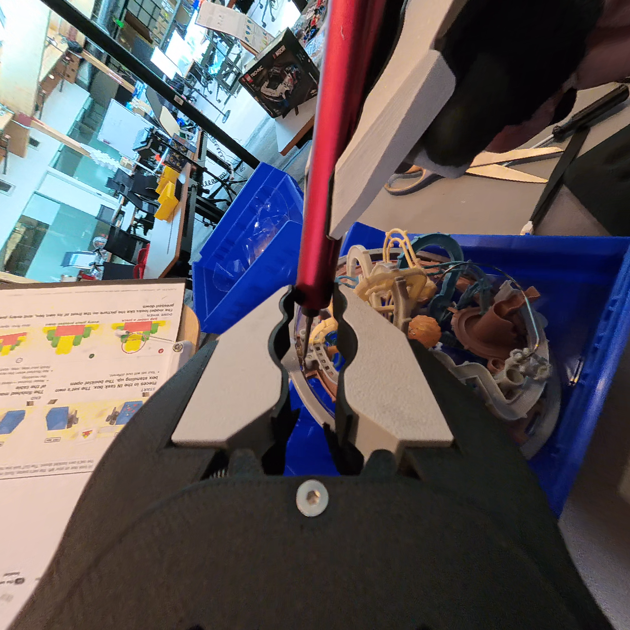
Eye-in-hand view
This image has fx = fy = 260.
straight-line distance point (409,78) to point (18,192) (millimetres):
7609
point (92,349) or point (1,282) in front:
point (92,349)
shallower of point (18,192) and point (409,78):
point (409,78)
